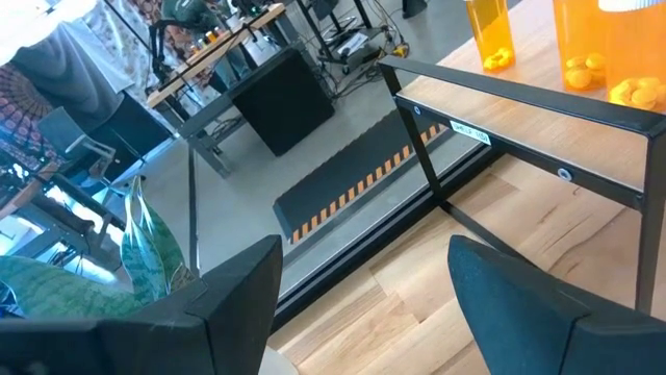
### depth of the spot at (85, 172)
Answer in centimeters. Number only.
364.7

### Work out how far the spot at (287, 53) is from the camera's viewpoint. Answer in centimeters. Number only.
238.1

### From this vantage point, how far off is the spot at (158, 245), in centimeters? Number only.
26.4

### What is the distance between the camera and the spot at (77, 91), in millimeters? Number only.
4068

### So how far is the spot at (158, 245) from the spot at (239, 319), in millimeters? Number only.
226

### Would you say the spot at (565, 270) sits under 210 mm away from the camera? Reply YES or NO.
NO

